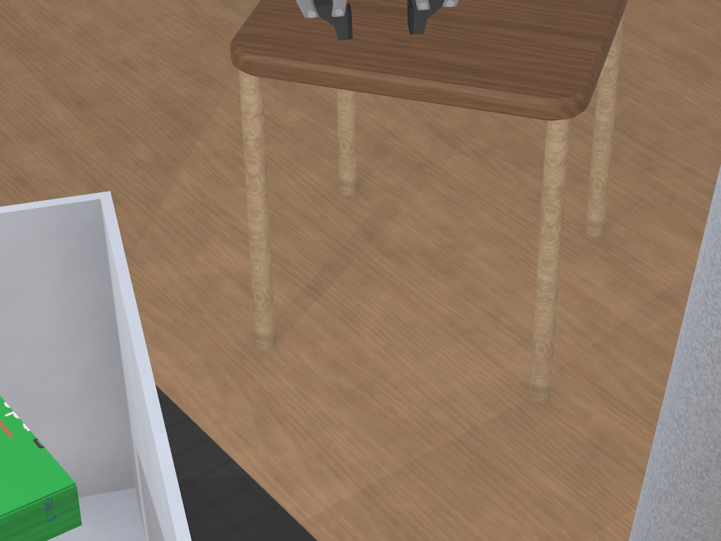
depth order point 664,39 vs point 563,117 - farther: point 664,39
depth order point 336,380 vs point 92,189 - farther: point 92,189
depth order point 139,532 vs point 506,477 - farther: point 506,477
